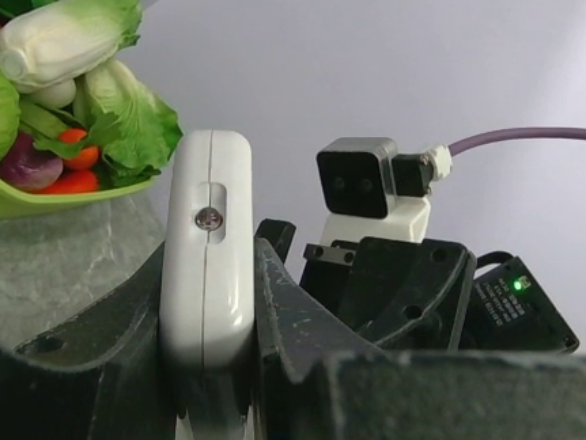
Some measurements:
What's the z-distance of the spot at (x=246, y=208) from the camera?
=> ~104 millimeters
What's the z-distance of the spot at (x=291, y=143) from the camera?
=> ~844 millimeters
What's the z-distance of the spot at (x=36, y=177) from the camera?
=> ~493 millimeters
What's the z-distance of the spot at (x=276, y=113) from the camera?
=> ~847 millimeters
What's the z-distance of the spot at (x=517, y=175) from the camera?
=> ~794 millimeters
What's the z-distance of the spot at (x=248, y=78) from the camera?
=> ~855 millimeters
